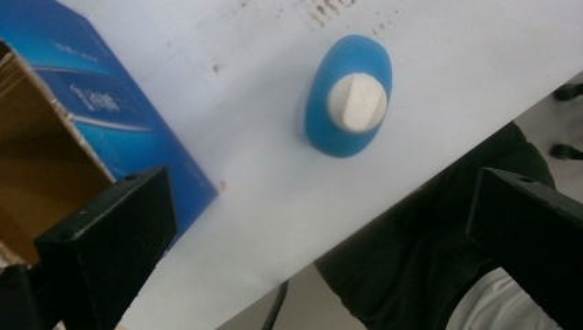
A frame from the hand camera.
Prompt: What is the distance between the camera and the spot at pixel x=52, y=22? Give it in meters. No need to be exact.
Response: Somewhere near 0.25m.

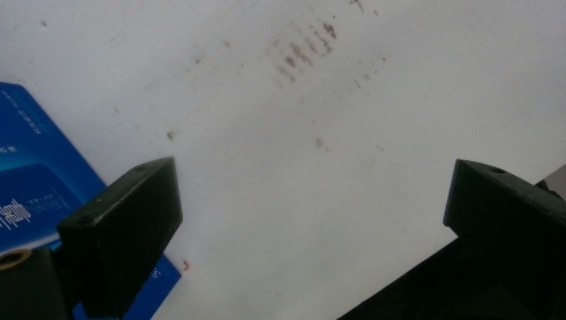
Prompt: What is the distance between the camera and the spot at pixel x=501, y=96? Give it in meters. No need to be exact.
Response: Somewhere near 0.27m.

